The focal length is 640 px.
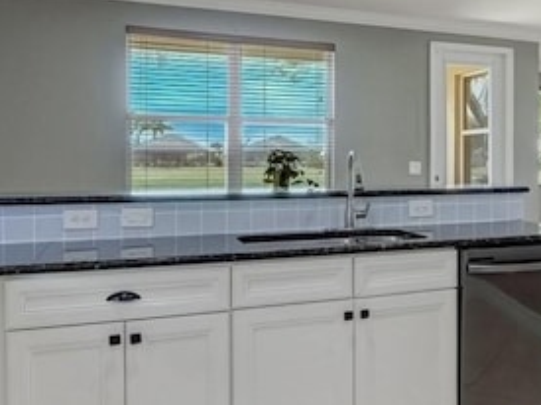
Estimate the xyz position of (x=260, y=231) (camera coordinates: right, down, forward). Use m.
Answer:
(-0.03, 0.12, 2.81)

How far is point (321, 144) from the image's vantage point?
5.61m

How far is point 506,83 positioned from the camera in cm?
600

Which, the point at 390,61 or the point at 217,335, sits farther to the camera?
the point at 390,61

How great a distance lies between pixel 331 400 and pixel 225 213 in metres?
0.87

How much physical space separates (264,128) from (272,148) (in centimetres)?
18

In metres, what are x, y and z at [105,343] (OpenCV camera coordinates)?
(-0.51, 0.45, 2.26)

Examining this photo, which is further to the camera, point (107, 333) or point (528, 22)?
point (528, 22)

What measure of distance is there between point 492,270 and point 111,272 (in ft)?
4.72

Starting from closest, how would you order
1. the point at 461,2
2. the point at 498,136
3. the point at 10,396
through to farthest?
the point at 10,396 < the point at 461,2 < the point at 498,136

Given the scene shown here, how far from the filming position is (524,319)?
8.50ft

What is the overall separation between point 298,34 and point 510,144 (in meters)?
2.34

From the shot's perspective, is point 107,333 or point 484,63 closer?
point 107,333

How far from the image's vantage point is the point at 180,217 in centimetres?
275

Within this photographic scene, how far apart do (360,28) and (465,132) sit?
1.75m

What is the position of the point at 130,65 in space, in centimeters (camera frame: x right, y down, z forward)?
(-104, -107, 522)

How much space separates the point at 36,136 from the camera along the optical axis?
510cm

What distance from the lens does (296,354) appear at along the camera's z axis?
2412 millimetres

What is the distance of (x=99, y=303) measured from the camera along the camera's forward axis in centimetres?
224

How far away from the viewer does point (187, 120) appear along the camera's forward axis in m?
5.35

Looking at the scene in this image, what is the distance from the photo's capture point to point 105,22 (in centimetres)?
514

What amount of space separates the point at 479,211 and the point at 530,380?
85cm

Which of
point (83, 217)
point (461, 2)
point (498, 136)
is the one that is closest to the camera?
point (83, 217)
